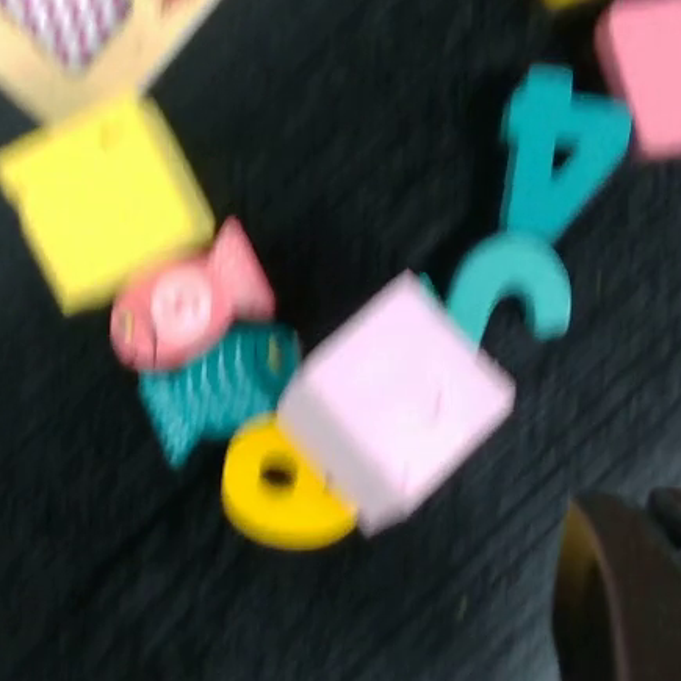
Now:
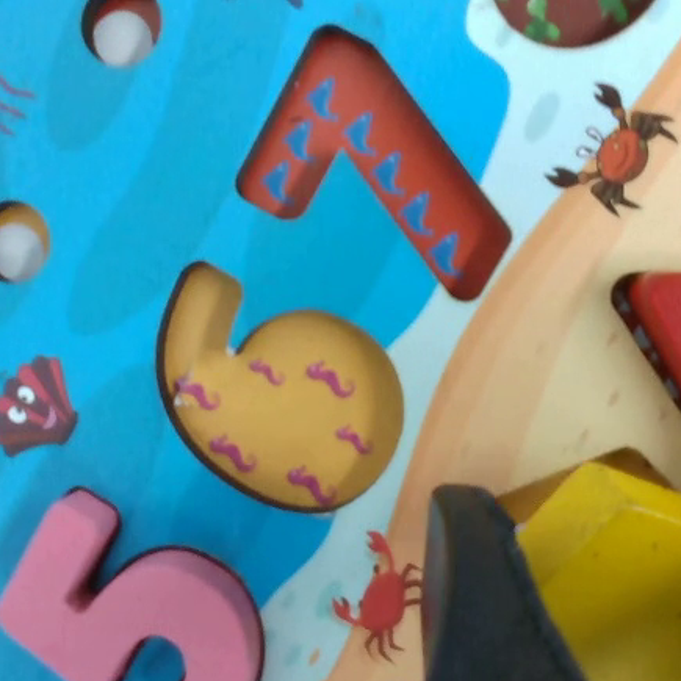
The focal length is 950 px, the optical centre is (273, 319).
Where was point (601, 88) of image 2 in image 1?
out of view
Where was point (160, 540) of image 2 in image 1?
out of view
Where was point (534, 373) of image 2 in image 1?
out of view
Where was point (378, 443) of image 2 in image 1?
out of view
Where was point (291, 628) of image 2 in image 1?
out of view
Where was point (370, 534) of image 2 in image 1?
out of view
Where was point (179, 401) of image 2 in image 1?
out of view
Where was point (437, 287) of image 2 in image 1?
out of view
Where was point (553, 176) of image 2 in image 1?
out of view
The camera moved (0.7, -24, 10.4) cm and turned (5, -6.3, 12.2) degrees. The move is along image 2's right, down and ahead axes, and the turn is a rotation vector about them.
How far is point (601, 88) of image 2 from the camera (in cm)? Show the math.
Match in image 1: out of view, so can't triangulate
Depth by eye ≈ 12.1 cm
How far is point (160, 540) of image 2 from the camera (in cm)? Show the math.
Match in image 1: out of view, so can't triangulate
Depth by eye ≈ 13.3 cm
